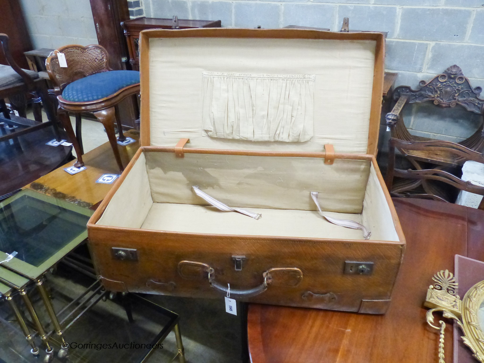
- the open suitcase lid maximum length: 65.9 cm
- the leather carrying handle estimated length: 26.0 cm
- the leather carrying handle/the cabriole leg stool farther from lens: the cabriole leg stool
